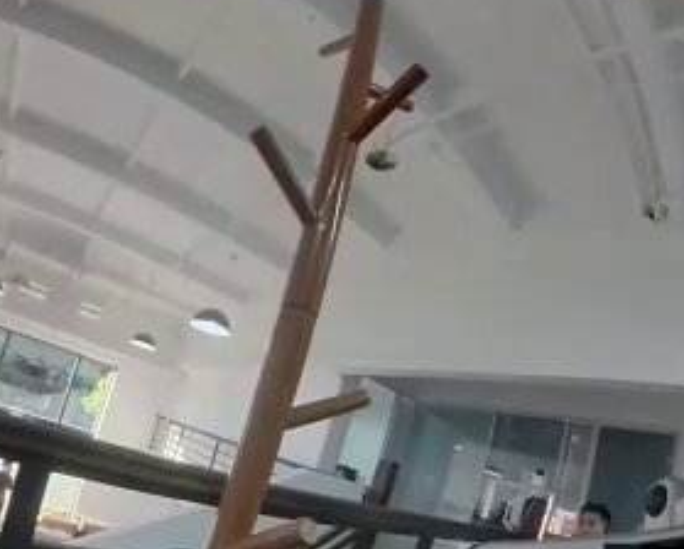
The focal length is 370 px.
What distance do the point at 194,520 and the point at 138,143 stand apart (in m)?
3.695

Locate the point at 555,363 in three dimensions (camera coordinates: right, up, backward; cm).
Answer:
(181.6, -63.3, -309.1)

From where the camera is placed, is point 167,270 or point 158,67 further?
point 167,270

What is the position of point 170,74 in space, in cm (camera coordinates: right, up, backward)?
(-132.3, 182.0, -300.8)

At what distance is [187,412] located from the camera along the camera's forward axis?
17.955 feet

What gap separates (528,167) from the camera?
3.234 metres

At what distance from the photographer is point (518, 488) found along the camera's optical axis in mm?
4239

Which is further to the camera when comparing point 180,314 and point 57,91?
point 180,314

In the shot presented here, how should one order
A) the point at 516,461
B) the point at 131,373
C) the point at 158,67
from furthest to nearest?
the point at 131,373, the point at 516,461, the point at 158,67

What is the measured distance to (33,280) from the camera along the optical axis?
4720 millimetres

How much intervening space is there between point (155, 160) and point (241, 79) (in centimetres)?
143.0

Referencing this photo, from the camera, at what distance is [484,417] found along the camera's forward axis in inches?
195.22

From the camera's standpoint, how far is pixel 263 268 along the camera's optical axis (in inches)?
206.31

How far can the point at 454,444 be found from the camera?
196.00 inches

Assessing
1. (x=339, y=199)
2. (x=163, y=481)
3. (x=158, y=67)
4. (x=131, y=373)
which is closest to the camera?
(x=339, y=199)

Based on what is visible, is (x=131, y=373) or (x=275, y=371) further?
(x=131, y=373)

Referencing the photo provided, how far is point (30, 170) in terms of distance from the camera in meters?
3.673

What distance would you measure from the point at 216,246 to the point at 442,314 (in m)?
2.953

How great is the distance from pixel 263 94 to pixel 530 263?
9.013ft

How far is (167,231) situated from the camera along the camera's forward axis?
4.738 m

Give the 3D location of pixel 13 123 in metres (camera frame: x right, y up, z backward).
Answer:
(-3.244, 1.940, -3.066)

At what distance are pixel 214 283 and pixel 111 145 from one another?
236.3 cm

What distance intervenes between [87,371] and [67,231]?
2343 millimetres
